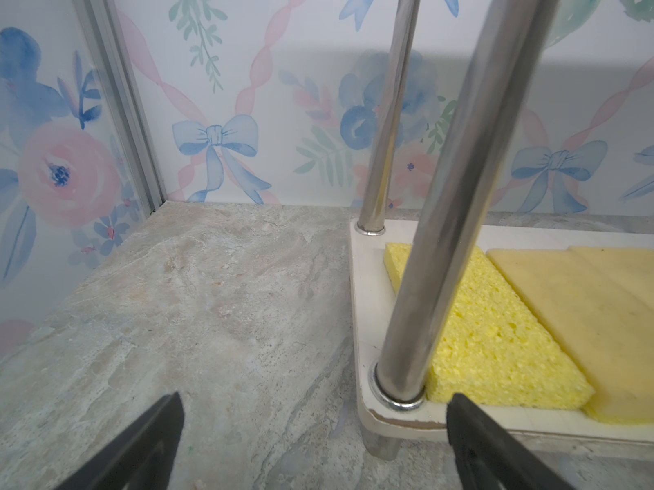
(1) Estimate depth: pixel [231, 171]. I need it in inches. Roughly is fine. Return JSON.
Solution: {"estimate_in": 19}
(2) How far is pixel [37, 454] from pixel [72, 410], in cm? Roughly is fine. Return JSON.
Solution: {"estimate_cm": 3}
